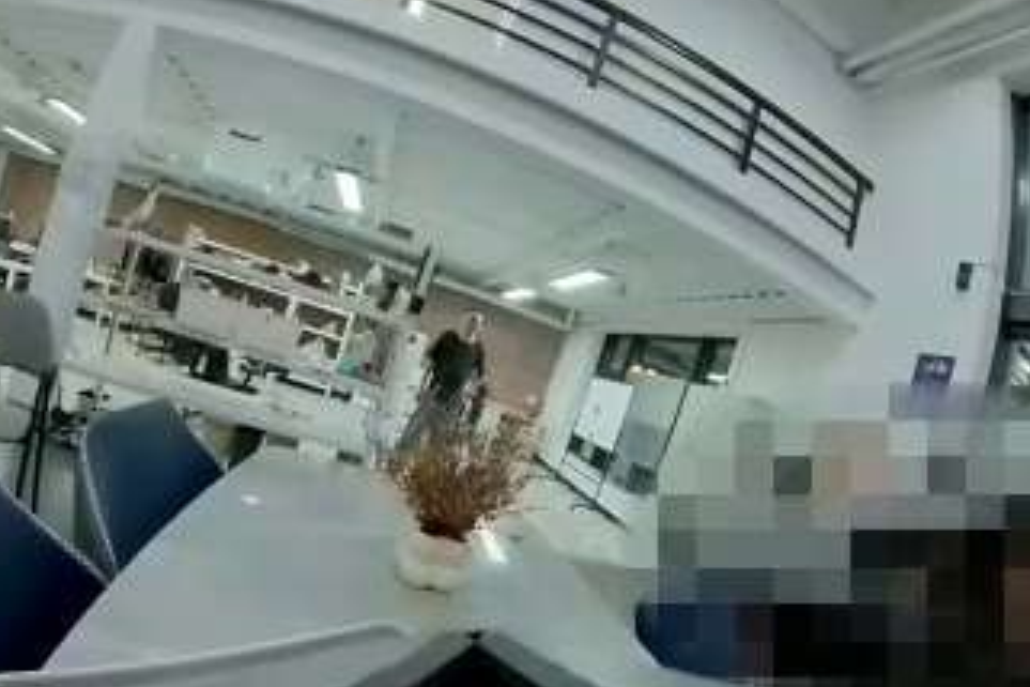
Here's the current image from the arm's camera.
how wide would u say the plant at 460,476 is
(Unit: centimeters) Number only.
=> 17.7
